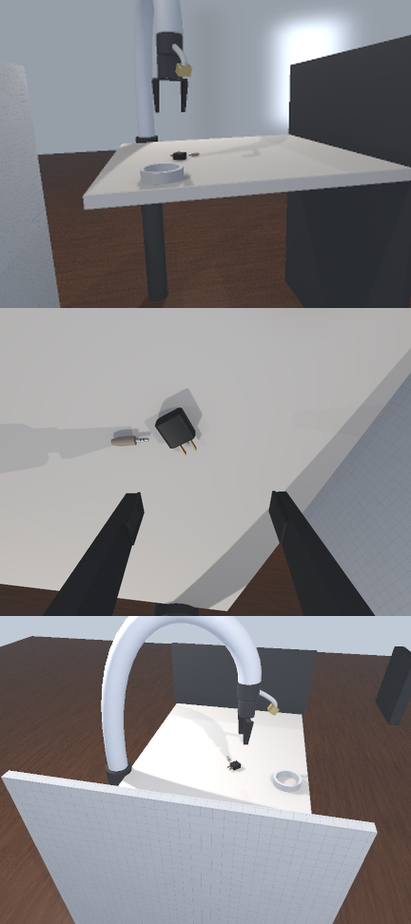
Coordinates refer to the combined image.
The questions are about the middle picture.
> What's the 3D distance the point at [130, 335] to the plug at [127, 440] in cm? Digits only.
9.7
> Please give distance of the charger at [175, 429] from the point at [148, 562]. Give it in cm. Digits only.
24.9
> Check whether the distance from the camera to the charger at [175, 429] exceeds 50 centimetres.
No
